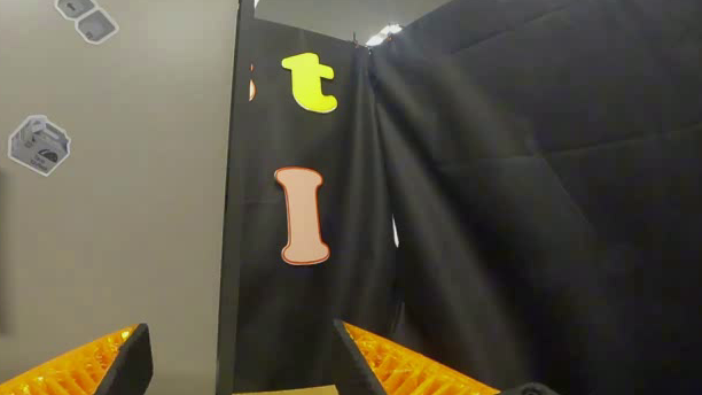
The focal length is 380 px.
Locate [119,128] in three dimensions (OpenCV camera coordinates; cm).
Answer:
(-20.8, -7.2, 27.9)

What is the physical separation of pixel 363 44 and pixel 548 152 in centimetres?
88.9

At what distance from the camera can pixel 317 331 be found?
0.985 m

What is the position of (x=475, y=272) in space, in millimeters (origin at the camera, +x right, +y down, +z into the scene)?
(317, 206, 854)

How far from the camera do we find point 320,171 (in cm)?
102.7

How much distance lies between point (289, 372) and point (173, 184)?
2.851 ft

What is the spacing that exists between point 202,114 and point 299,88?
0.757 meters

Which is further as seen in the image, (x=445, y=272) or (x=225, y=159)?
(x=445, y=272)

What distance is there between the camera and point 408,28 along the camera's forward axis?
107.7cm

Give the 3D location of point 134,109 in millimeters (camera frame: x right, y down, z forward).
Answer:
(-197, -93, 287)

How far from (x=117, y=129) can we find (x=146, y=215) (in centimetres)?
9.6

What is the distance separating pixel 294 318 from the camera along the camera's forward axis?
0.948 meters

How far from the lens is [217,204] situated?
33.2 cm

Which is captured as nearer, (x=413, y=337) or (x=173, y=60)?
(x=173, y=60)

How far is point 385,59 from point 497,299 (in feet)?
2.890

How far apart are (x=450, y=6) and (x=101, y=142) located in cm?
105.6

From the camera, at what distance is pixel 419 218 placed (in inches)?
39.50

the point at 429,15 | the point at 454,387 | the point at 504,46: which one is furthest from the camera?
the point at 429,15

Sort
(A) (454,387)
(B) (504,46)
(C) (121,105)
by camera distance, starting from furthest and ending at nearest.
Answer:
(B) (504,46) → (C) (121,105) → (A) (454,387)

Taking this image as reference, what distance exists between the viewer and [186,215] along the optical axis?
1.035 feet

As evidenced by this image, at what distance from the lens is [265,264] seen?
90.6cm

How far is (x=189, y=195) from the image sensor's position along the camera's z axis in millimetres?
317

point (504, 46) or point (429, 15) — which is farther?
point (429, 15)
